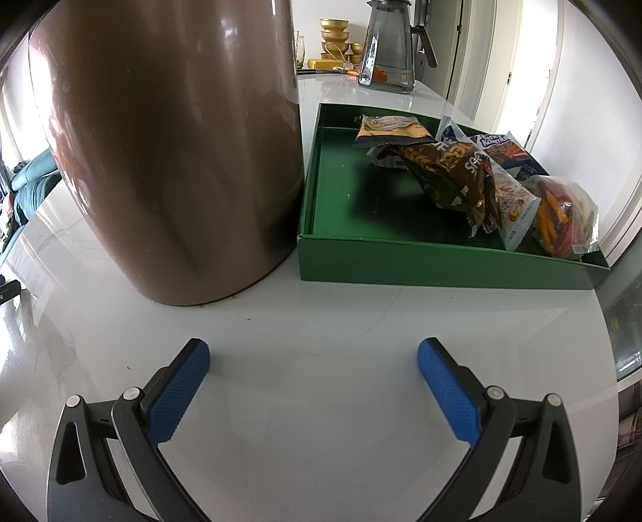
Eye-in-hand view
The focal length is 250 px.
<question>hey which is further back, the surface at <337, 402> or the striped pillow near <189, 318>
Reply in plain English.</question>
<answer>There isn't a striped pillow in this view.</answer>
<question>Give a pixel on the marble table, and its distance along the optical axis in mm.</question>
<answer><312, 321>, 125 mm</answer>
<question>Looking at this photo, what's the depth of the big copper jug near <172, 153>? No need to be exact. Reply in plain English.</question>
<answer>Its depth is about 68 mm.</answer>
